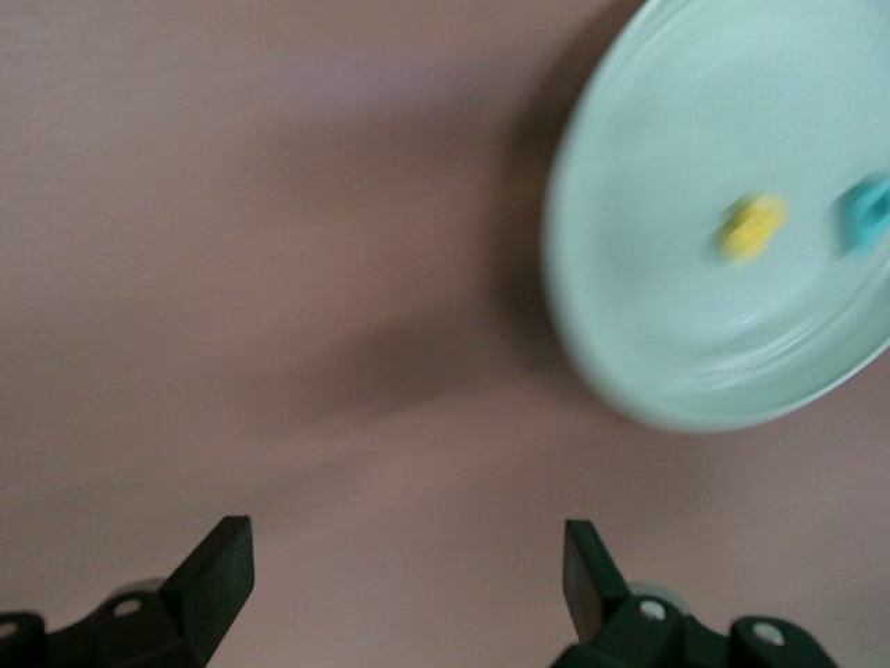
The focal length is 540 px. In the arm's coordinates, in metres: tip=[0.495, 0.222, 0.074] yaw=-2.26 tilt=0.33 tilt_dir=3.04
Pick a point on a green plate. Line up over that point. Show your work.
Green plate: pixel (627, 279)
Where the gripper would land: (387, 403)
Offset right in the picture ≈ 0.103 m
Offset up in the picture ≈ 0.054 m
Picture right, in the arm's axes = (cos(yaw), sin(yaw)) = (cos(-2.26), sin(-2.26)) = (-0.636, -0.772)
Picture up, in the arm's axes = (-sin(yaw), cos(yaw)) = (0.772, -0.636)
Move = offset right × picture right + offset up × picture up = 0.103 × (-0.636, -0.772) + 0.054 × (0.772, -0.636) = (-0.024, -0.114) m
New position = tip + move = (0.495, 0.222) + (-0.024, -0.114) = (0.471, 0.108) m
Distance to move = √((-0.024)² + (-0.114)²) = 0.116 m
Lined up to begin with (within 0.02 m)? 0.116 ≥ 0.02, so no
